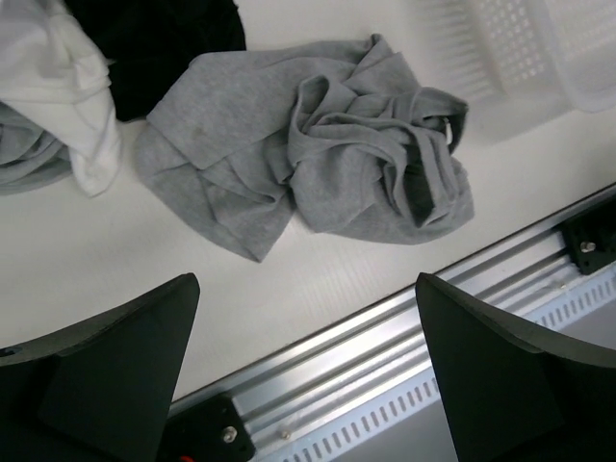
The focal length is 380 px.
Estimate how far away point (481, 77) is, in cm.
40.7
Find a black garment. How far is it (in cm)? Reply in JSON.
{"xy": [150, 38], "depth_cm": 30.8}
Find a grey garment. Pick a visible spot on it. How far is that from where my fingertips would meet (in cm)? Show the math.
Where the fingertips would meet: at (305, 280), depth ≈ 14.9 cm
Grey garment: at (325, 129), depth ≈ 29.9 cm
Forward = object depth - fingertip depth = 29.9 - 14.9 = 15.0 cm
Right of the fingertips ≈ 1.4 cm
Down from the fingertips ≈ -10.2 cm
Distance = sqrt(forward^2 + right^2 + down^2) = sqrt(15.0^2 + 1.4^2 + (-10.2)^2) = 18.2 cm
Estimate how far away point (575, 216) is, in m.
0.433
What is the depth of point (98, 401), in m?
0.081
